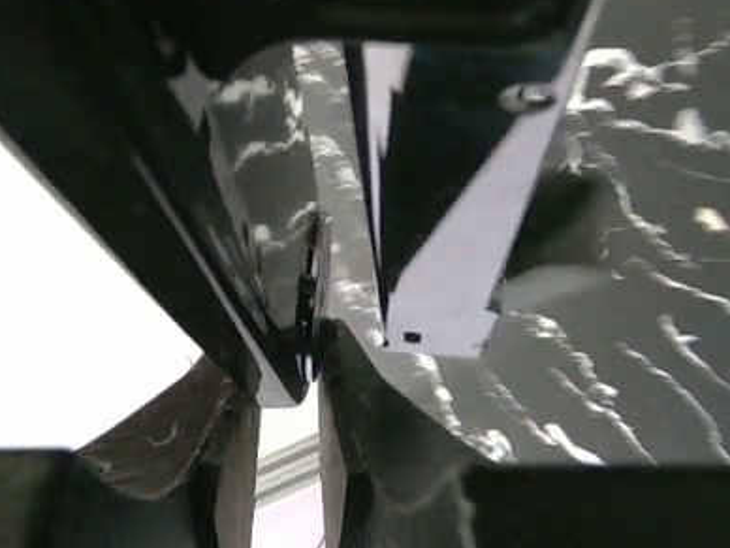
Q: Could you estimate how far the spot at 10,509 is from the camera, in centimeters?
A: It's roughly 3.2 centimeters from the lens.
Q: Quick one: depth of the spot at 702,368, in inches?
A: Looks like 7.6 inches.
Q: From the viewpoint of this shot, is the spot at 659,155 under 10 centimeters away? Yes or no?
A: no
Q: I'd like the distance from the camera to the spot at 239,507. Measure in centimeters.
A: 9.2 centimeters from the camera.
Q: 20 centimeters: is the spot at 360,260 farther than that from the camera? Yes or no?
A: yes
